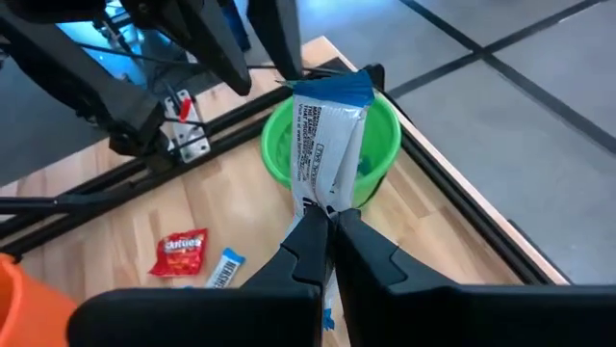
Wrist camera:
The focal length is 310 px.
Prompt: Pick the nearer of the spot at pixel column 150, row 268 and the spot at pixel column 504, row 109.
Response: I'd say the spot at pixel column 150, row 268.

Prompt: Say the depth of the spot at pixel column 533, row 20.
Response: Its depth is about 1.8 m.

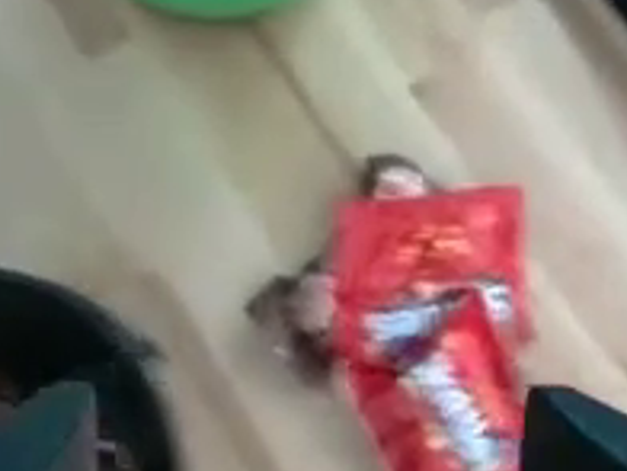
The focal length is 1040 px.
Prompt: Say the depth of the spot at pixel column 177, row 366.
Response: Its depth is about 0.4 m.

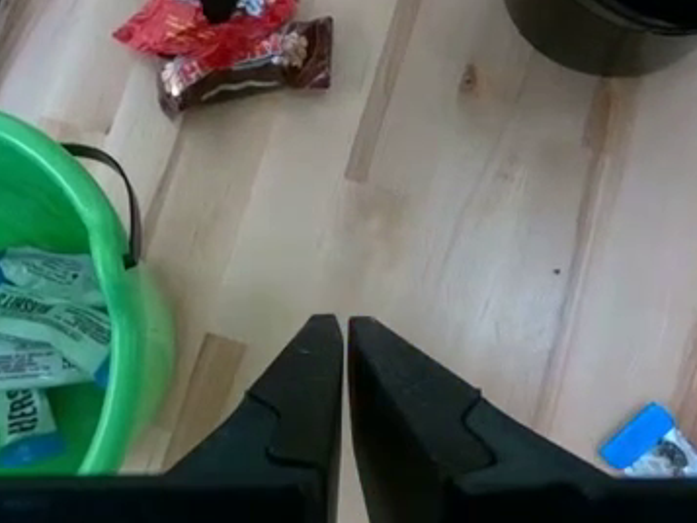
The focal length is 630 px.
Prompt: Say the depth of the spot at pixel column 190, row 307.
Response: Its depth is about 0.3 m.

